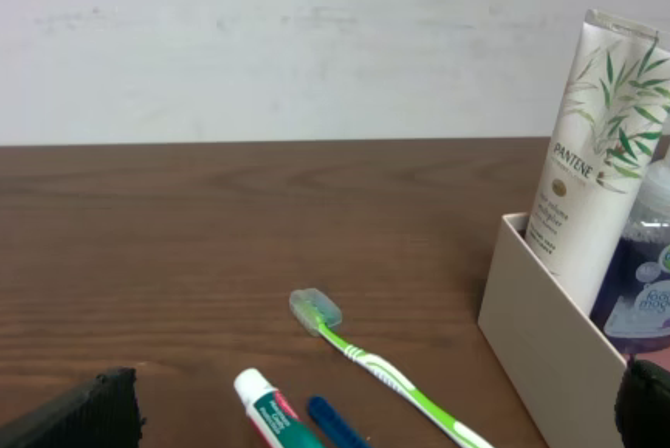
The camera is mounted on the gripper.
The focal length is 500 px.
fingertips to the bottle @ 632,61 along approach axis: 0.165 meters
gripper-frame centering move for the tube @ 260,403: left: 0.057 meters, down: 0.136 meters
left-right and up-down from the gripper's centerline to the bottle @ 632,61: right: 0.120 meters, up: 0.034 meters
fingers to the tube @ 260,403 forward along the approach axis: 0.124 meters
